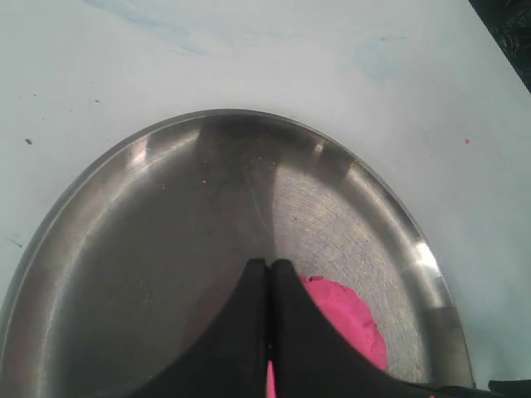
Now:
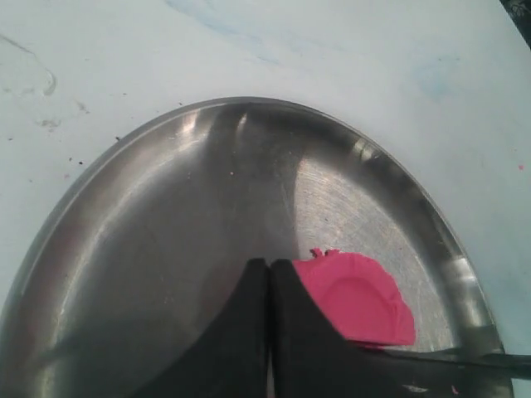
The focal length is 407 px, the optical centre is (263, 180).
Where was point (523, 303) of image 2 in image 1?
[485, 281]
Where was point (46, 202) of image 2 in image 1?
out of view
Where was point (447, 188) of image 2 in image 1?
[410, 179]
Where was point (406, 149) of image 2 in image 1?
[370, 146]
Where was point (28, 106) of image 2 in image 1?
out of view
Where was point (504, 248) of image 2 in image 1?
[466, 231]
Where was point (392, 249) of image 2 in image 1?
[358, 241]
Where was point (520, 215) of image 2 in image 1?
[481, 199]
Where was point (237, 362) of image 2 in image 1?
on the gripper
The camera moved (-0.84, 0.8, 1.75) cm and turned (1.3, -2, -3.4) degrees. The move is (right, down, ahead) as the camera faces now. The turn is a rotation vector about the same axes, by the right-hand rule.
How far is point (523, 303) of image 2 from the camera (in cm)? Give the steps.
In image 1: (485, 281)
Lens distortion: small
Corrected for the turn = (485, 281) rotated by (-1.3, 2, 3.4) degrees = (498, 307)
Shift in x = 498 - 523 = -25 px
Pixels from centre = 498 - 263 = 235 px
Depth = (focal length * move right - pixels from centre * move ahead) / shift = (407 * (-0.84) - 235 * 1.75) / (-25) = (-341.88 - 411.25) / (-25) = -753.13 / (-25) = 30.1 cm
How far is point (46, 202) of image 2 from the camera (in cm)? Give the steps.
In image 1: out of view, so can't triangulate
Depth ≈ 16.0 cm
